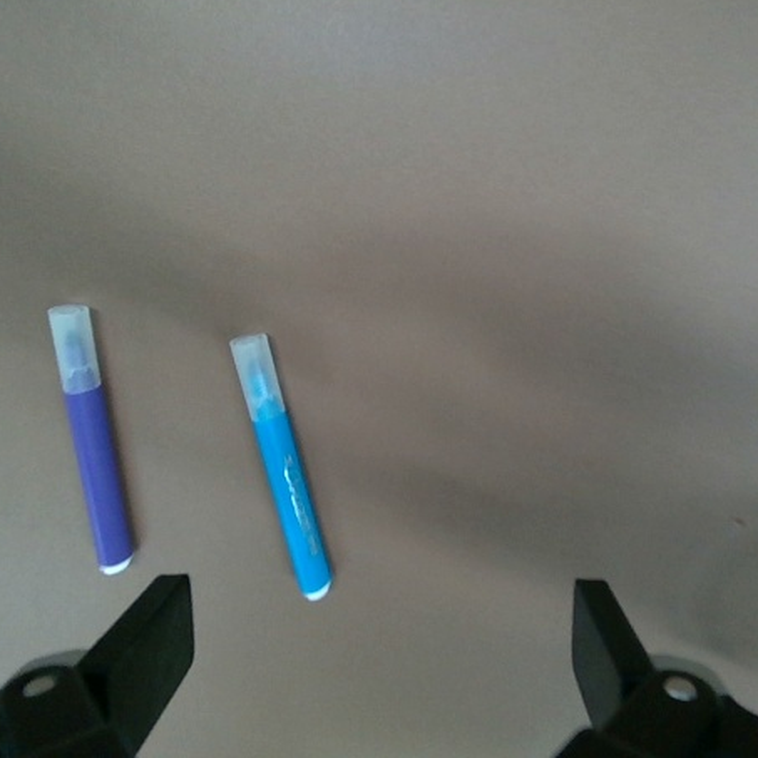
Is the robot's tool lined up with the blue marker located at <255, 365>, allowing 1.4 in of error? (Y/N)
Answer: N
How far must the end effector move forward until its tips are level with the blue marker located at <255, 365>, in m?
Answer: 0.115
